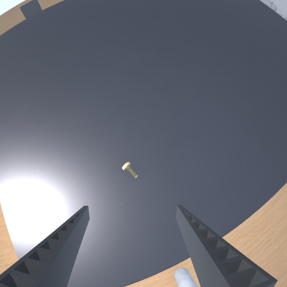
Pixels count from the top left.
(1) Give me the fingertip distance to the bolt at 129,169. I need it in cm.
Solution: It measures 13.7 cm.
